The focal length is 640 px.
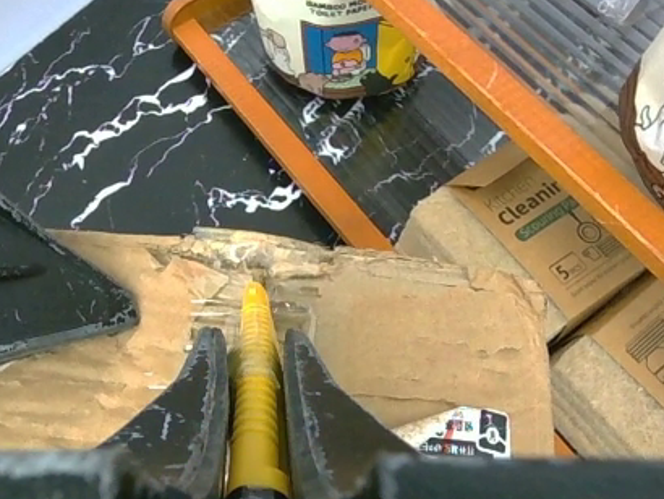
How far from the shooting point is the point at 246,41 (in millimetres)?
495

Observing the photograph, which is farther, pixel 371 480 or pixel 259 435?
pixel 259 435

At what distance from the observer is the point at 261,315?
15.7cm

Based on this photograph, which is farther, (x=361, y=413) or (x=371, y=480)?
(x=361, y=413)

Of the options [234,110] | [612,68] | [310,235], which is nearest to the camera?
[612,68]

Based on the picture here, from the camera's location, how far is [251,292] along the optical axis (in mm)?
173

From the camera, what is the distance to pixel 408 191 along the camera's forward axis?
0.447 m

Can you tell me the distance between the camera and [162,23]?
50.9 cm

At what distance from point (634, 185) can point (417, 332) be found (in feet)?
0.419

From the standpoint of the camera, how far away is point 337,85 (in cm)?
43.6

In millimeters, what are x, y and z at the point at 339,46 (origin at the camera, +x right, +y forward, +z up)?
(4, 403, 127)

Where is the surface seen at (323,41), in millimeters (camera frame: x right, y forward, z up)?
(-6, 400, 129)

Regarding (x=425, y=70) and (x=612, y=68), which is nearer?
(x=612, y=68)

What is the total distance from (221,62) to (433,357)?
13.07 inches

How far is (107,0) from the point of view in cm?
51.8

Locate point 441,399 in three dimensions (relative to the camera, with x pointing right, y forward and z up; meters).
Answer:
(0.033, 0.195, -0.045)

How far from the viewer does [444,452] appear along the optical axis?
188mm

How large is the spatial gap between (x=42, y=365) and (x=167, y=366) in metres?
0.040

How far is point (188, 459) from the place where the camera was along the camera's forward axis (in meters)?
0.075

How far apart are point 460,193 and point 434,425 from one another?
0.643 feet

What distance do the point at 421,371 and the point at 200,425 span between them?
0.121m

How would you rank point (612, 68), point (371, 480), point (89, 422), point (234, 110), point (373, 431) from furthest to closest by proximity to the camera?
point (234, 110) > point (612, 68) > point (89, 422) > point (373, 431) > point (371, 480)

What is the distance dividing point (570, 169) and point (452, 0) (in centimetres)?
11.2
